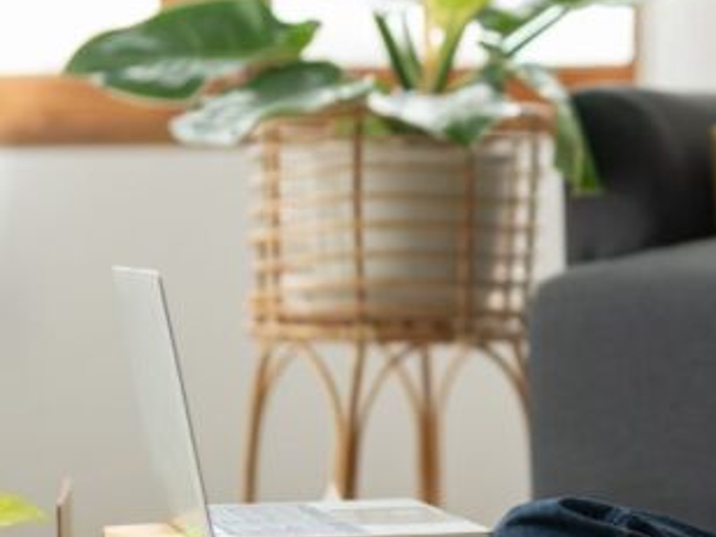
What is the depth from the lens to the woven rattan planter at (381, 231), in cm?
411.1
